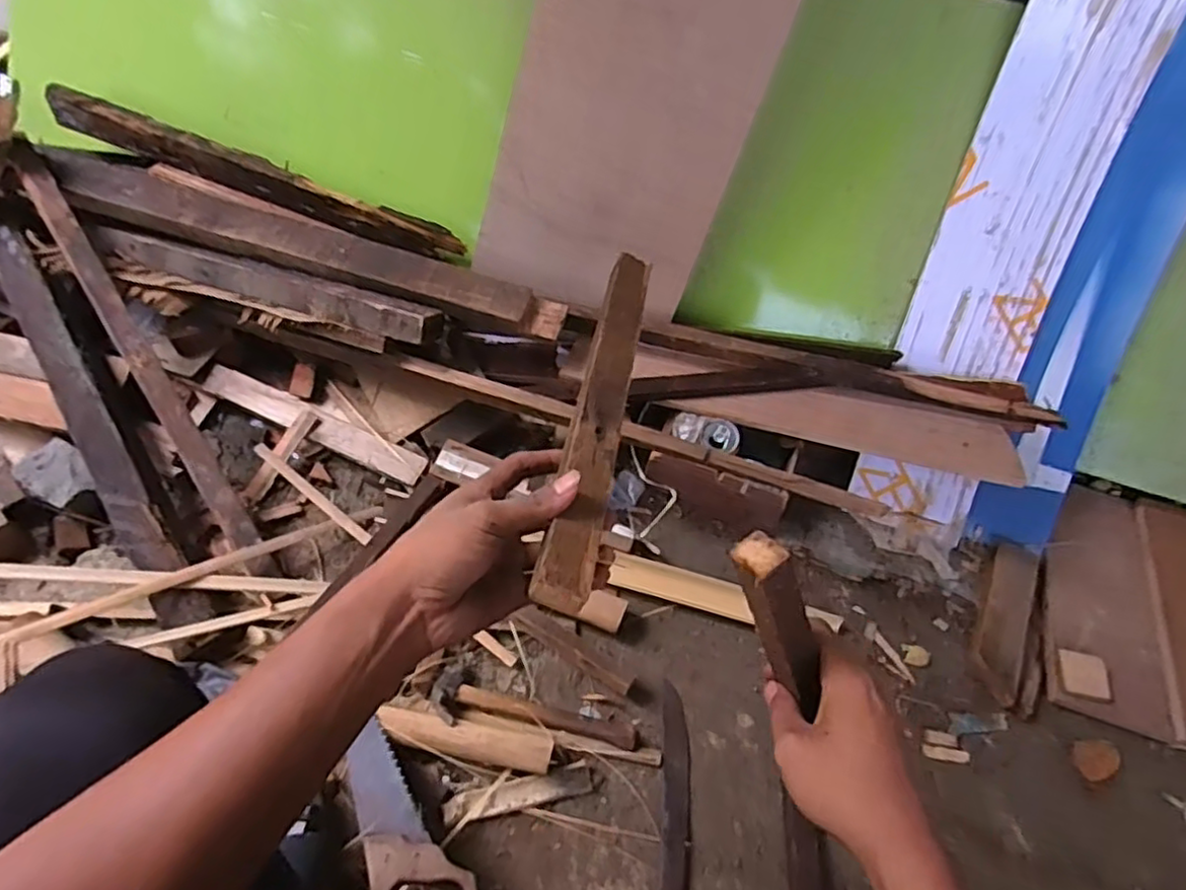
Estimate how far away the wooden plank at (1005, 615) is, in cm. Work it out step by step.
Opposite edges: (1018, 545), (993, 696)
True size ≈ 21.2 cm
Apparent size = sqrt((1018 - 993)^2 + (696 - 545)^2) = 153 px
Focal length ≈ 680 px
Depth = focal length * true size / apparent size = 680 * 21.2 / 153 = 94.2 cm
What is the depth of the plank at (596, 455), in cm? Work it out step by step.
Opposite edges: (646, 263), (561, 613)
True size ≈ 26.0 cm
Apparent size = sqrt((646 - 561)^2 + (613 - 263)^2) = 360 px
Depth = focal length * true size / apparent size = 680 * 26.0 / 360 = 49.1 cm
